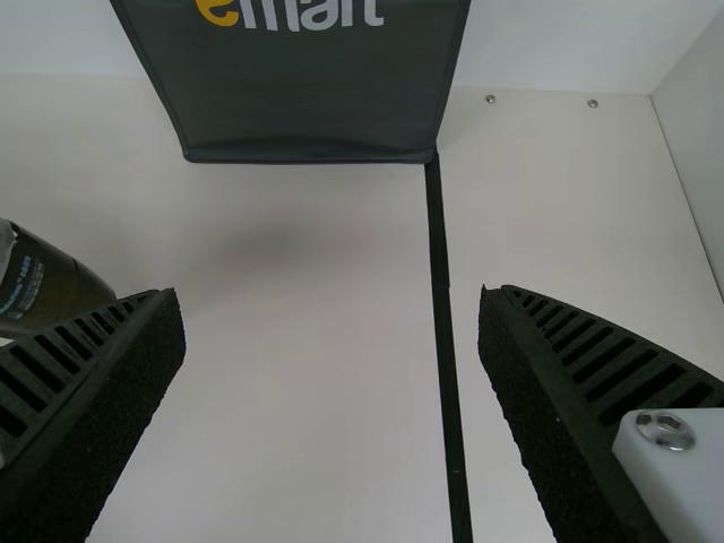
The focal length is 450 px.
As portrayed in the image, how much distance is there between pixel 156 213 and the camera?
49.4 centimetres

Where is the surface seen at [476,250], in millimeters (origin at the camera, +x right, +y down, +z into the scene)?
(126, -23, 492)

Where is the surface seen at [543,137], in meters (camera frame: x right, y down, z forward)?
(0.231, -0.171, 0.566)

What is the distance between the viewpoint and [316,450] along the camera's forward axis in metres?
0.398

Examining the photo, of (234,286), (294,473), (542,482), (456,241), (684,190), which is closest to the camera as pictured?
(542,482)

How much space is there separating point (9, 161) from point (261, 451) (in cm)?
45.0

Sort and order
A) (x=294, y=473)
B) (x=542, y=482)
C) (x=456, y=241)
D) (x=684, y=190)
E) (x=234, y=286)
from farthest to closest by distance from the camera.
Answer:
(x=684, y=190) > (x=456, y=241) > (x=234, y=286) > (x=294, y=473) > (x=542, y=482)

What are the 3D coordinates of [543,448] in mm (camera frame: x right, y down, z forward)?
(32, 32, 79)

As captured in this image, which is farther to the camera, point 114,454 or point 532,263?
point 532,263

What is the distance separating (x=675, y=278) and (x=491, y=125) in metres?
0.281

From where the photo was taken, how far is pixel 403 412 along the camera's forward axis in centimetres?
41.6

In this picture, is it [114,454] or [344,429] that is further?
[344,429]

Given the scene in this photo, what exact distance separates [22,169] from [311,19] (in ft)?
1.302

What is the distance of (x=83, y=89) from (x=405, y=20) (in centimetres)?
44.3

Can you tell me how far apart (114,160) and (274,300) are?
0.267 m

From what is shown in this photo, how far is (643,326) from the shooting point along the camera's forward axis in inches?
18.33

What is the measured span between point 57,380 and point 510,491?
0.405 meters

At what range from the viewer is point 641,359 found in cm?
8.0

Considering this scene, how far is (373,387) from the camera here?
42.5 cm

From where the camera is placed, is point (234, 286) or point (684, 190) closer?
point (234, 286)

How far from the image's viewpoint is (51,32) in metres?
0.520

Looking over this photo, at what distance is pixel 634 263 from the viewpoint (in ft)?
1.629

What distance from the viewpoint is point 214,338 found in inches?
17.20
